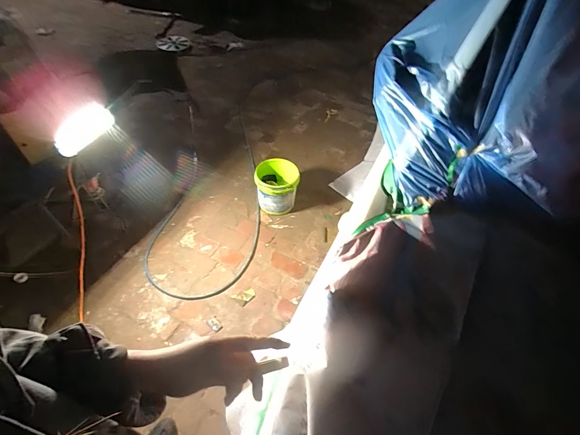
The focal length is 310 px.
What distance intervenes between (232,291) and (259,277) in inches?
6.08

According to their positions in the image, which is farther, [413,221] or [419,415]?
[413,221]

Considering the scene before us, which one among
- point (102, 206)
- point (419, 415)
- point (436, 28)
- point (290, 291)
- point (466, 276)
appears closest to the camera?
point (419, 415)

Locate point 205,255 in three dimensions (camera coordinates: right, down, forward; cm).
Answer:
(-45.7, 20.4, 166.9)

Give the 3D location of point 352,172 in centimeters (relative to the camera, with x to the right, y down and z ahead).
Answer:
(42.6, -30.3, 211.7)

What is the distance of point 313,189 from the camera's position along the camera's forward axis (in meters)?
2.048

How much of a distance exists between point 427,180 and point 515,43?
11.30 inches

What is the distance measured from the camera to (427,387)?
0.423m

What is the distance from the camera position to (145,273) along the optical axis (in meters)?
1.577

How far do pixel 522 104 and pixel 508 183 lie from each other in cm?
13.6

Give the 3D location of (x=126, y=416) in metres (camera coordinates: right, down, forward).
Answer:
(-0.174, 0.211, 0.329)

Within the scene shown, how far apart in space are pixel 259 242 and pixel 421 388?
1365 mm

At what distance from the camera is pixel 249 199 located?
1.907 meters

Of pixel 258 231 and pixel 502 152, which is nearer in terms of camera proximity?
pixel 502 152

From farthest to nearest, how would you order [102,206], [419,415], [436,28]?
[102,206]
[436,28]
[419,415]

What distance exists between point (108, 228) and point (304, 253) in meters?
1.127

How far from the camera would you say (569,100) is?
0.532 metres

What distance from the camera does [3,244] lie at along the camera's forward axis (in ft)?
5.165

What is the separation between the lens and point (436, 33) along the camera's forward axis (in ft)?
2.440

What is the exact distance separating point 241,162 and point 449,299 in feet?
5.770

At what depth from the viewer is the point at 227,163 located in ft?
6.971

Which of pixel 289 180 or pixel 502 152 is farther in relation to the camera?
pixel 289 180

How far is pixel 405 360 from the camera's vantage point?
447mm
